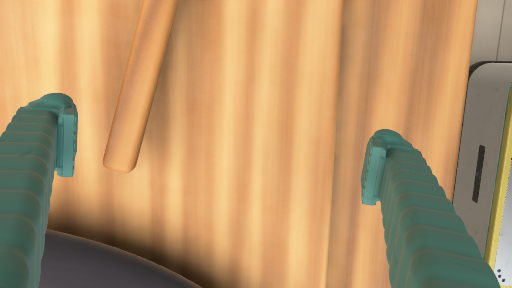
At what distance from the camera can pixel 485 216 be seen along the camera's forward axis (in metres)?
1.019

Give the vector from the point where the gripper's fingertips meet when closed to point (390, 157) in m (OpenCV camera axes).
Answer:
(0.101, 0.007, -0.041)

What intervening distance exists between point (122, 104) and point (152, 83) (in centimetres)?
3.0

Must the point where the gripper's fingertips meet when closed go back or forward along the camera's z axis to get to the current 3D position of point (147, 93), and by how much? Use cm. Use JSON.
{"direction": "forward", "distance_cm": 6.0}

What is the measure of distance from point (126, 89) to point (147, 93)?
0.017 meters

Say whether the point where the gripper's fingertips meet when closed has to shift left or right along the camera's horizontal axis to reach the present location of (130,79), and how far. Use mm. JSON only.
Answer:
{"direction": "left", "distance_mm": 81}

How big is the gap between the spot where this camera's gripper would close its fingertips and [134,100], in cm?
10.5

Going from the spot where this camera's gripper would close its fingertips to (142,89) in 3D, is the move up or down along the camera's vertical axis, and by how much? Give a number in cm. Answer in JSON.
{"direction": "up", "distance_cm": 4.6}

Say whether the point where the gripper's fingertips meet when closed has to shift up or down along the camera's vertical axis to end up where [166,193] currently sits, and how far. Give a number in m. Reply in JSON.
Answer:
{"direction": "down", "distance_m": 0.047}

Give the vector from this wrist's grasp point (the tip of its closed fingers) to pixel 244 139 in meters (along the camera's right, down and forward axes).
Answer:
(0.010, -0.005, 0.117)

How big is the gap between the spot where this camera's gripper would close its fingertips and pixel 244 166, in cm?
12.5

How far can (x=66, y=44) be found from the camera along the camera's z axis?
38.8 cm

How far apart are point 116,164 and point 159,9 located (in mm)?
131

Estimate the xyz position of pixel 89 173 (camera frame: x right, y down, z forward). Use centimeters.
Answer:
(-15.7, 2.8, 41.6)

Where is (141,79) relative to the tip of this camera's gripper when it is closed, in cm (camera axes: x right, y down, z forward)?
(-7.2, -5.4, 5.8)

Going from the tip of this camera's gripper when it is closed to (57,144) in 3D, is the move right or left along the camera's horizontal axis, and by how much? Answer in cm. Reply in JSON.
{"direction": "left", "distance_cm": 9.1}

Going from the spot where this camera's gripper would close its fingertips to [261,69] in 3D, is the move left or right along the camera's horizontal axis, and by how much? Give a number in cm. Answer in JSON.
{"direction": "right", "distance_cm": 2.6}

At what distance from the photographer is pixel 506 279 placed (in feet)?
3.330

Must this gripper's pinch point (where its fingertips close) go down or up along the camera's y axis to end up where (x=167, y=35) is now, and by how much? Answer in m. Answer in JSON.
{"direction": "up", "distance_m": 0.090}

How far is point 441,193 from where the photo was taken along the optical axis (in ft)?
0.638
